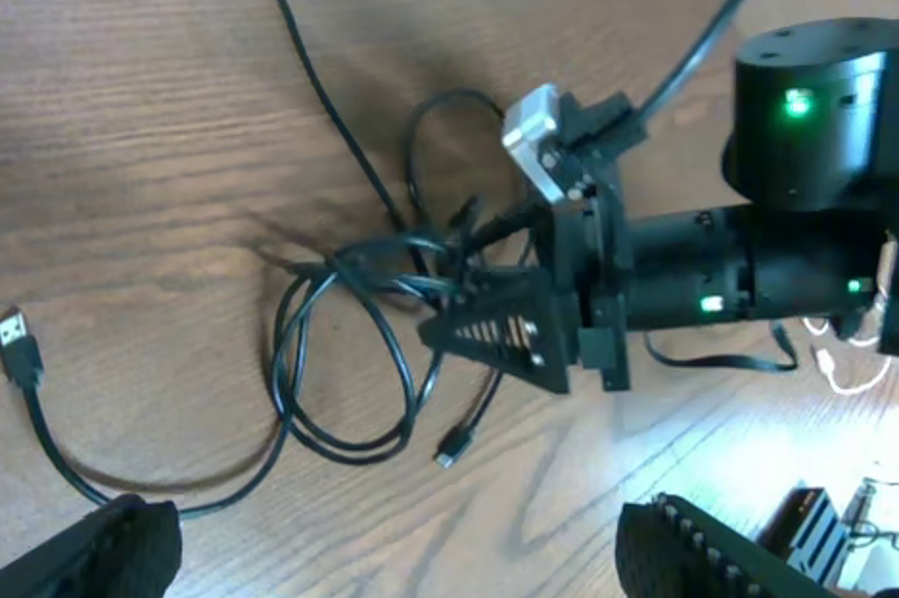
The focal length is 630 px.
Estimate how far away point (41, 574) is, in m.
0.07
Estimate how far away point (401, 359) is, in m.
0.37
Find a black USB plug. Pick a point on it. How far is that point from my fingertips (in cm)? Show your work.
Where the fingertips would meet: at (396, 531), depth ≈ 9.5 cm
Black USB plug: at (18, 342), depth ≈ 27.3 cm
Ahead = object depth - fingertip depth = 27.3 - 9.5 = 17.8 cm
Right of the fingertips ≈ -16.9 cm
Down from the fingertips ≈ -2.0 cm
Distance = sqrt(ahead^2 + right^2 + down^2) = sqrt(17.8^2 + (-16.9)^2 + (-2.0)^2) = 24.6 cm
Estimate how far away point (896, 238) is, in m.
0.24
